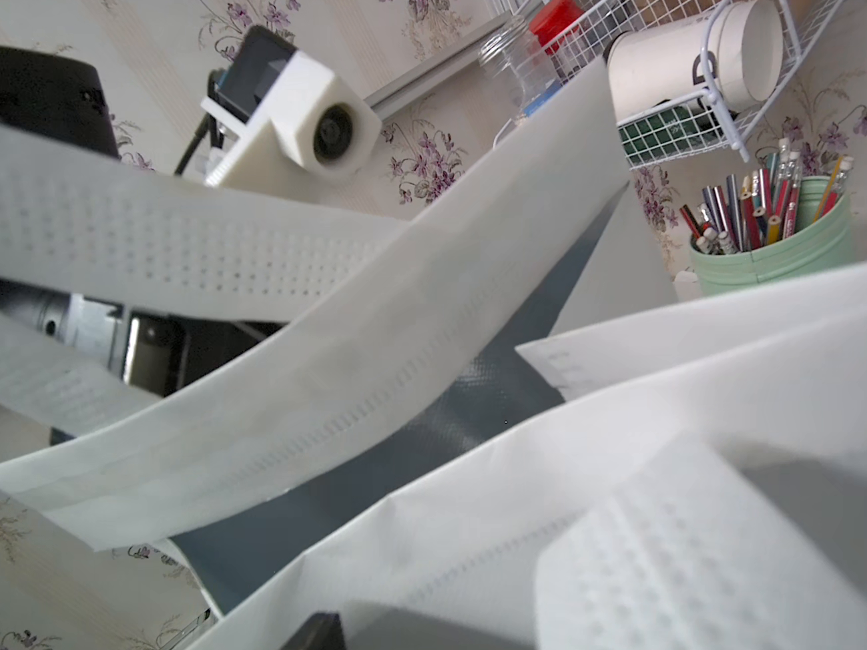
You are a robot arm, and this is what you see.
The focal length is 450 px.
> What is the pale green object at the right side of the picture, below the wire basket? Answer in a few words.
A container holding pencils
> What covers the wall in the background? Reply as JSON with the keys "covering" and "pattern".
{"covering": "wallpaper", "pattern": "floral"}
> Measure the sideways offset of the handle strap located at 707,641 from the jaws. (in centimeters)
right by 2.3 cm
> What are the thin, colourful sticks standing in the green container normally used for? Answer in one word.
Writing
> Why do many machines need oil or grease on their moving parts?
It reduces friction so the parts move smoothly and wear out more slowly.
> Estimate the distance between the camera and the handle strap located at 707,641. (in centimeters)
4.8 cm
